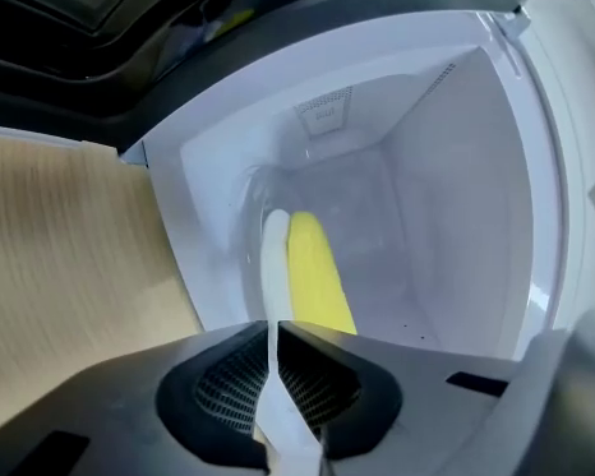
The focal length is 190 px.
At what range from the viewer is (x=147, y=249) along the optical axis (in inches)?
4.08

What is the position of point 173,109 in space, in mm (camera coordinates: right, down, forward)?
(-58, -63, 69)

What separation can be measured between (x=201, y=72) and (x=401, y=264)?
36.4 cm

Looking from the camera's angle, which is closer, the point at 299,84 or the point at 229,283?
the point at 299,84

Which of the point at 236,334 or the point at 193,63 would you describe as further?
the point at 236,334

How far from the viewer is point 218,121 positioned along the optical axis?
8.3 centimetres

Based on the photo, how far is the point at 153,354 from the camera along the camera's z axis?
2.31 inches

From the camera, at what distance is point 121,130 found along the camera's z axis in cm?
6.6

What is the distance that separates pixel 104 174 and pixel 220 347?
11.9 cm

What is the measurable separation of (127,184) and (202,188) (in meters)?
0.053

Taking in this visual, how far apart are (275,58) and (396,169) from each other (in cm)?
25.4

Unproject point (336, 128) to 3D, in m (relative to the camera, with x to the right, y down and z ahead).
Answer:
(0.051, -0.134, 0.218)

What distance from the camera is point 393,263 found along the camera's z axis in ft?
1.065

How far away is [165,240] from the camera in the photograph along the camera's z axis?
118 mm

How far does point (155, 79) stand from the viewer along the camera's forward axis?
0.052m

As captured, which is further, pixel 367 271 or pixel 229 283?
pixel 367 271

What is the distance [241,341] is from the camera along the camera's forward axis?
0.269ft
